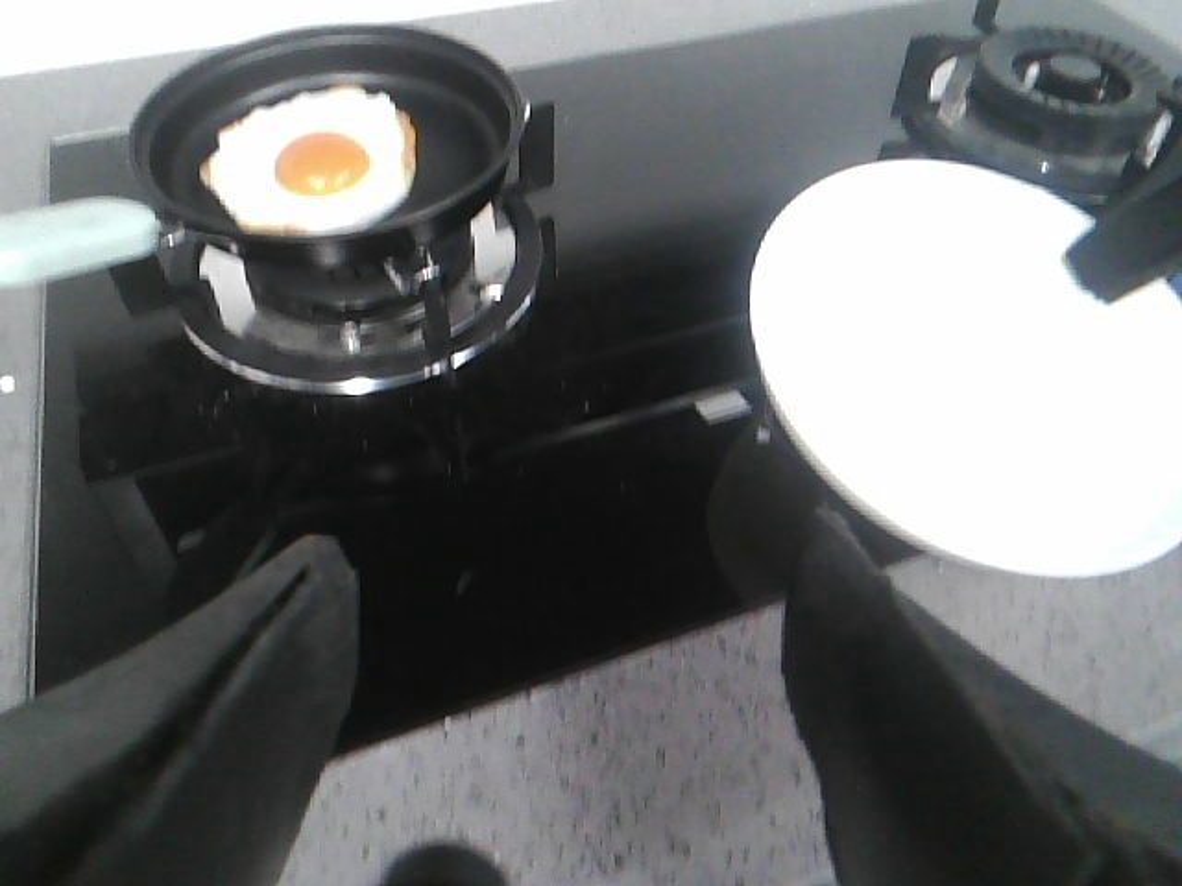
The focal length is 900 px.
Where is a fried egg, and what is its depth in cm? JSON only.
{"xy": [318, 161], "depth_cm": 38.6}
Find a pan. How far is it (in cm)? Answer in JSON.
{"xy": [466, 106], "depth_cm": 42.8}
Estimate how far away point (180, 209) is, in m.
0.346
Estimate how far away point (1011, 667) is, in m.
0.319
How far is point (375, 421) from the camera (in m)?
0.386
